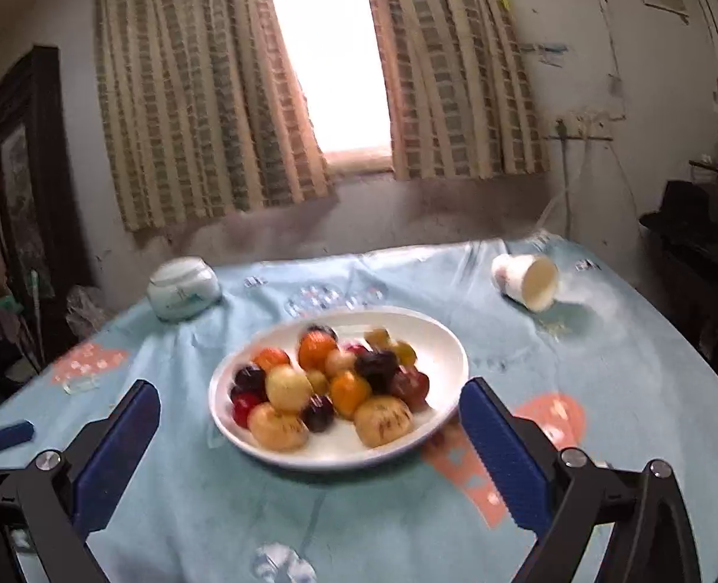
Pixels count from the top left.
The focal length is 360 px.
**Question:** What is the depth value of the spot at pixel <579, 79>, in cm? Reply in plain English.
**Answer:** The spot at pixel <579, 79> sits 87.2 cm from the camera.

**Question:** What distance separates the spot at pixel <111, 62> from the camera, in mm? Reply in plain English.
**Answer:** In this image, the depth of the spot at pixel <111, 62> is roughly 981 mm.

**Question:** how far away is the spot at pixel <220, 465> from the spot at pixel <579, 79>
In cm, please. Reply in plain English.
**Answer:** The spot at pixel <220, 465> lies at a distance from the spot at pixel <579, 79> of about 133.7 cm.

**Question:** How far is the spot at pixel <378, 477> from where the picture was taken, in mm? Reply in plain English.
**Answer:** The estimated depth of the spot at pixel <378, 477> from the camera is 256 mm.

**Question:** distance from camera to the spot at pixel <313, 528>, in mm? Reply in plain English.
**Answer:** The depth of the spot at pixel <313, 528> is 217 mm.

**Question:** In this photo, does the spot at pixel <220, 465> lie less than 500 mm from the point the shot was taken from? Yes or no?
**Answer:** Yes

